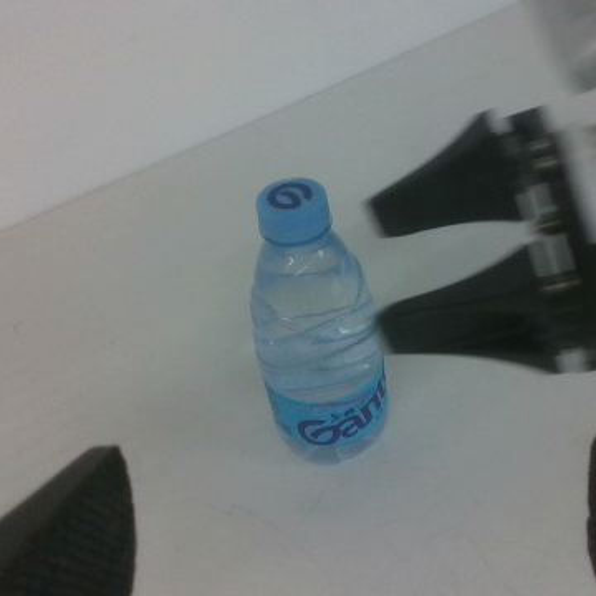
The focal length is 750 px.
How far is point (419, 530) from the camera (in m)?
0.379
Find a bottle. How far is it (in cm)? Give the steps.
Position in the image: (317, 340)
Endpoints: (253, 331), (374, 309)
Apparent size = sqrt((374 - 253)^2 + (331 - 309)^2) = 123 px
Real size: about 6.0 cm
Depth = focal length * real size / apparent size = 750 * 6.0 / 123 = 36.6 cm
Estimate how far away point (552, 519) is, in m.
0.373
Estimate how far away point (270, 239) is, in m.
0.327
